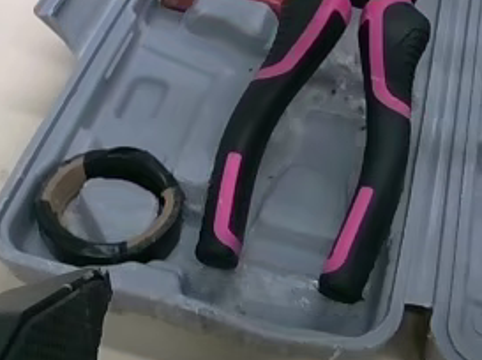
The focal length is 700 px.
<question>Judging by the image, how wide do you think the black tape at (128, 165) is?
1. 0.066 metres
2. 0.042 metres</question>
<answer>2</answer>
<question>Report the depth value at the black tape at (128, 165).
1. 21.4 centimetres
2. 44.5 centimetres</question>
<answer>1</answer>
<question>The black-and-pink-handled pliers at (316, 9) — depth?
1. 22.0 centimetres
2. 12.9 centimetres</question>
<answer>1</answer>
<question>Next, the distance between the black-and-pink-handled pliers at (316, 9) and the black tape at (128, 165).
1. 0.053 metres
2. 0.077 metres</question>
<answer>2</answer>
